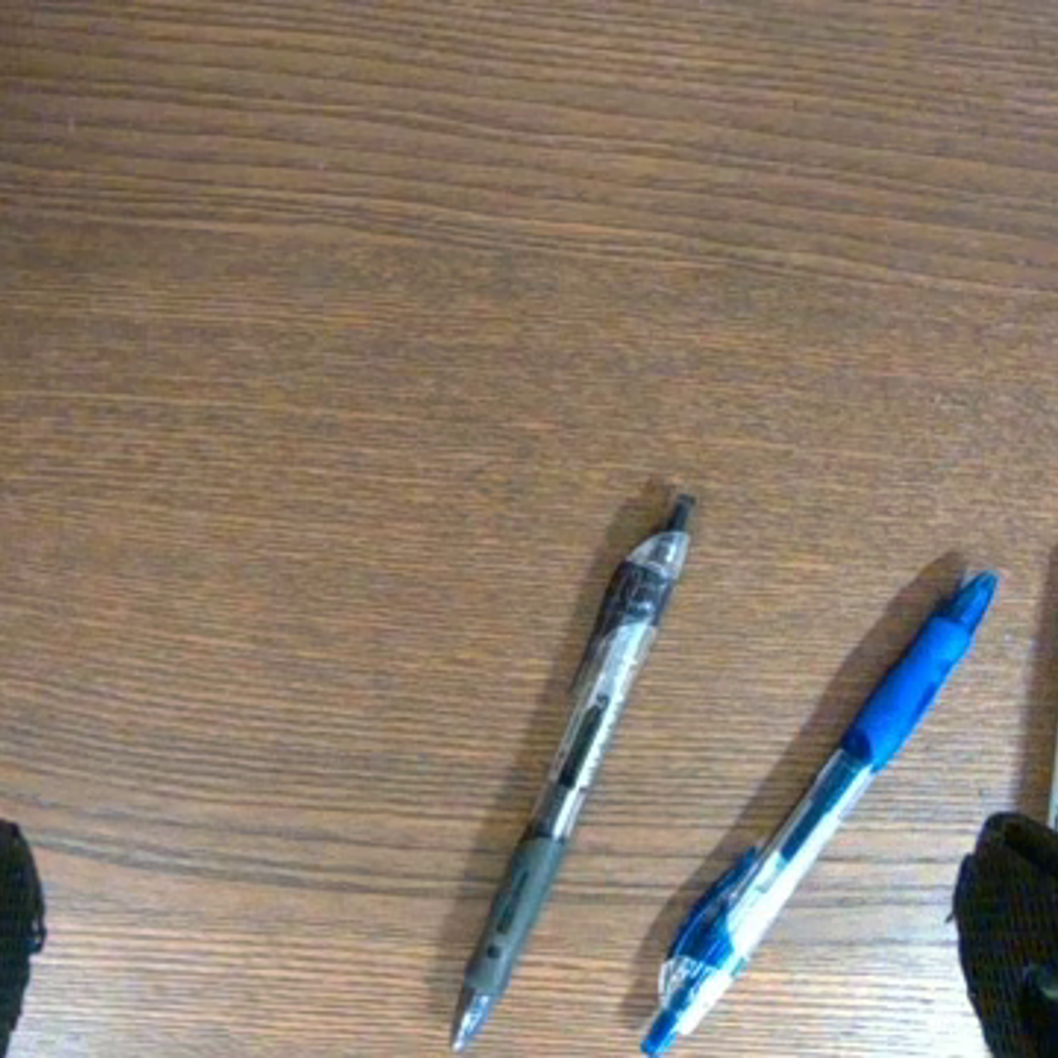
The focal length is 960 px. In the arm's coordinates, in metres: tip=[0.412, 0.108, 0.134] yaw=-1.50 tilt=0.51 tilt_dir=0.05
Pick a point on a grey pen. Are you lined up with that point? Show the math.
Grey pen: at (645, 577)
Going straight down, the gripper lands at: (499, 699)
Offset right in the image ~ 0.035 m
Offset up in the image ~ 0.031 m
Image right, in the arm's axes = (cos(yaw), sin(yaw)) = (cos(-1.50), sin(-1.50)) = (0.071, -0.997)
Image up, in the arm's axes = (-sin(yaw), cos(yaw)) = (0.997, 0.071)
Move = offset right * image right + offset up * image up = 0.035 * (0.071, -0.997) + 0.031 * (0.997, 0.071) = (0.033, -0.033) m
Goal = tip + move = (0.412, 0.108) + (0.033, -0.033) = (0.445, 0.075) m
Length of the move = sqrt(0.033**2 + (-0.033)**2) = 0.047 m
Lined up (within 0.02 m)? 0.047 >= 0.02, so no
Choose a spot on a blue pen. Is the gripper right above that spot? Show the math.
Blue pen: at (730, 921)
Going straight down, the gripper lands at: (499, 699)
Offset right in the image ~ 0.056 m
Offset up in the image ~ -0.052 m
Image right, in the arm's axes = (cos(yaw), sin(yaw)) = (cos(-1.50), sin(-1.50)) = (0.071, -0.997)
Image up, in the arm's axes = (-sin(yaw), cos(yaw)) = (0.997, 0.071)
Move = offset right * image right + offset up * image up = 0.056 * (0.071, -0.997) + (-0.052) * (0.997, 0.071) = (-0.048, -0.060) m
Goal = tip + move = (0.412, 0.108) + (-0.048, -0.060) = (0.364, 0.048) m
Length of the move = sqrt((-0.048)**2 + (-0.060)**2) = 0.077 m
Lined up (within 0.02 m)? 0.077 >= 0.02, so no
